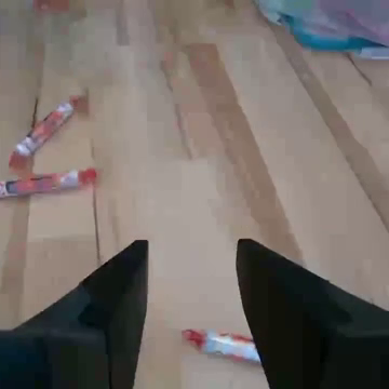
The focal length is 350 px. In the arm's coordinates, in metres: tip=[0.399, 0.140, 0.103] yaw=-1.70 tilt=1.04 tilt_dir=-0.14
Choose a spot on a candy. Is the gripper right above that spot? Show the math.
Candy: pixel (227, 345)
Going straight down, the gripper lands at: (179, 351)
Error right in the image ≈ 0.025 m
Error up in the image ≈ 0.001 m
Image right, in the arm's axes = (cos(yaw), sin(yaw)) = (cos(-1.70), sin(-1.70)) = (-0.129, -0.992)
Image up, in the arm's axes = (-sin(yaw), cos(yaw)) = (0.992, -0.129)
Move = error right × image right + error up × image up = 0.025 × (-0.129, -0.992) + 0.001 × (0.992, -0.129) = (-0.002, -0.025) m
Target = tip + move = (0.399, 0.140) + (-0.002, -0.025) = (0.397, 0.115) m
Distance to move = √((-0.002)² + (-0.025)²) = 0.025 m
Lined up (within 0.02 m)? 0.025 ≥ 0.02, so no
